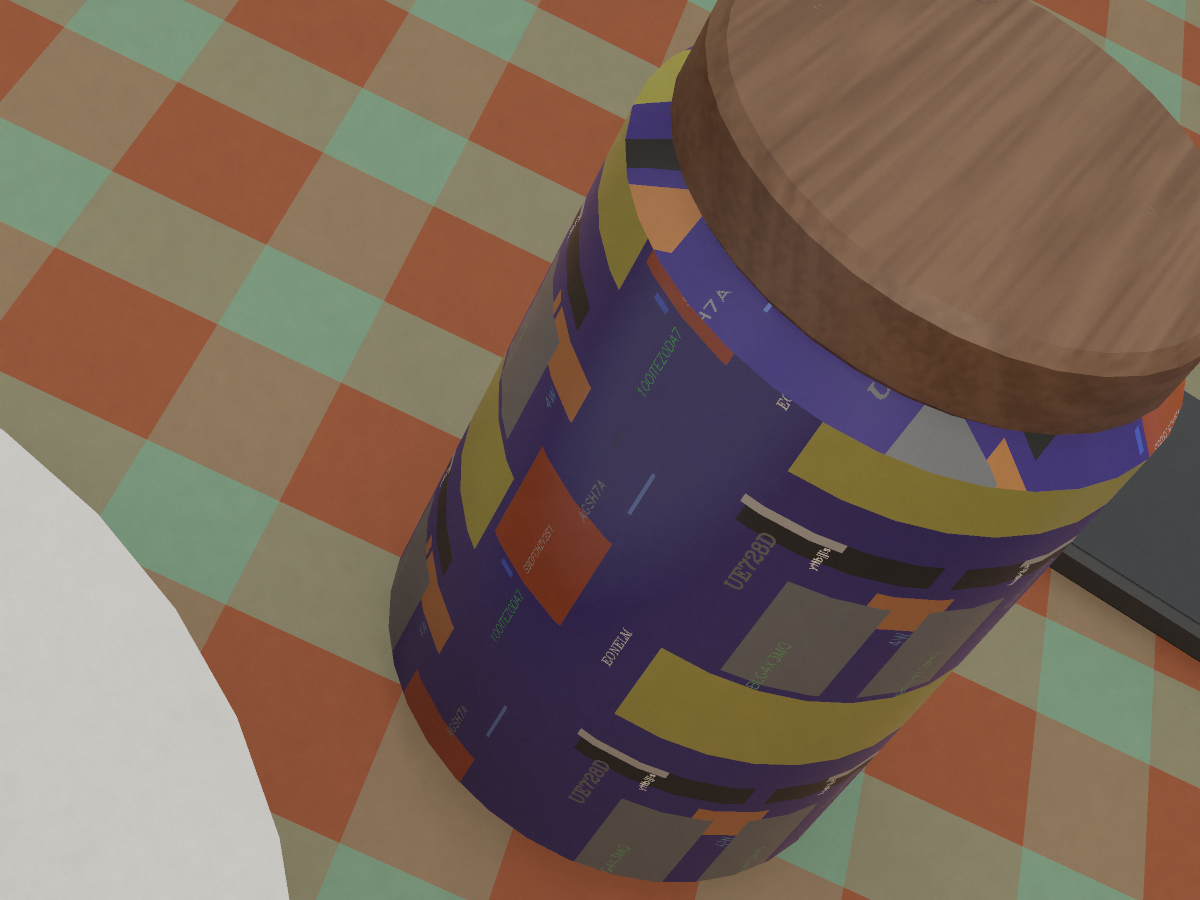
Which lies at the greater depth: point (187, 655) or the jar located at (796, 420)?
Point (187, 655).
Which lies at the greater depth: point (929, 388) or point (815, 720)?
Point (815, 720).
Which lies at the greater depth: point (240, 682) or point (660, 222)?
Point (240, 682).
